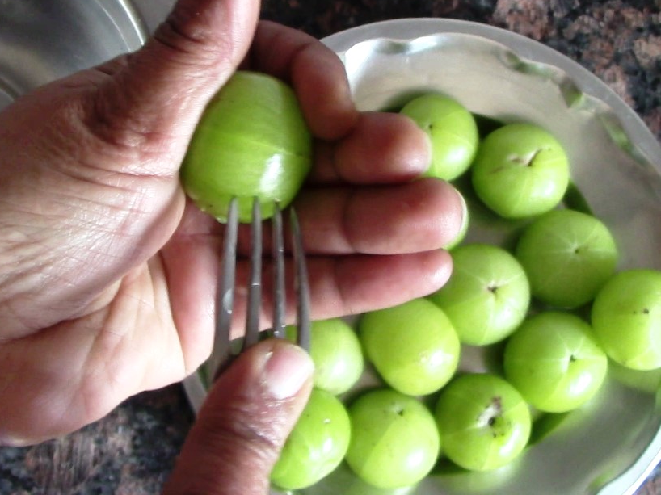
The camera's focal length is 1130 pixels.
**need width of the fork at (255, 284)
Use a full sentence.**
To fit around the fork at (255, 284), the fingers should spread 2.5 cm.

**How long is the metal fork tine at (225, 292), measured along its longest visible side? Use a full sentence.**
Taking its longest dimension, the metal fork tine at (225, 292) measures about 4.7 cm.

